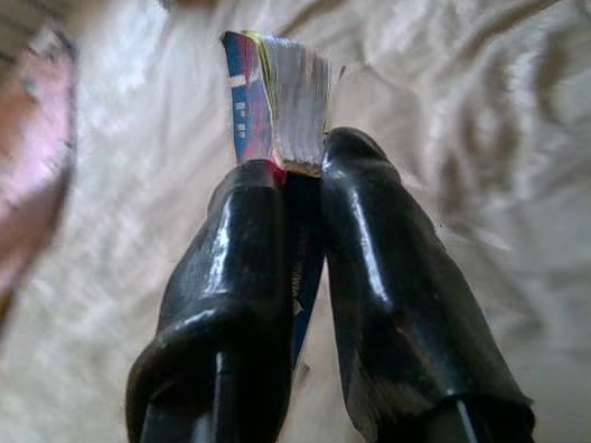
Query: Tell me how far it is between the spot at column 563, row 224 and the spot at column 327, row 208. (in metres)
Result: 0.239m.
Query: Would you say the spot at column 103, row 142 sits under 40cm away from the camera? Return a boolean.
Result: False
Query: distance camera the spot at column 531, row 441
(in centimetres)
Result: 6.8cm.
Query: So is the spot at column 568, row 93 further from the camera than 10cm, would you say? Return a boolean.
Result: True
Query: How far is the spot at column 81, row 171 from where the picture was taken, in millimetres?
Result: 771mm.
